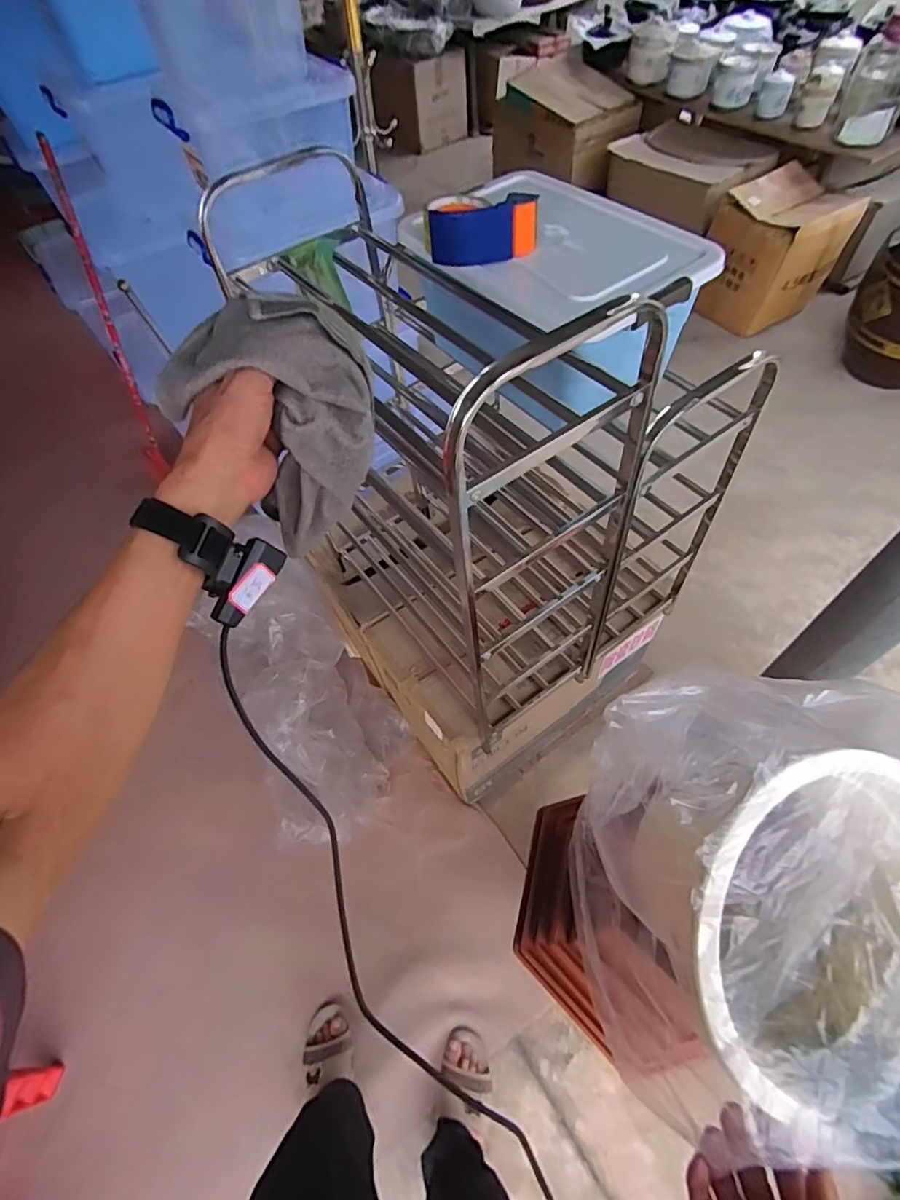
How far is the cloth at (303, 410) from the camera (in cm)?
43.6
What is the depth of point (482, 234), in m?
0.680
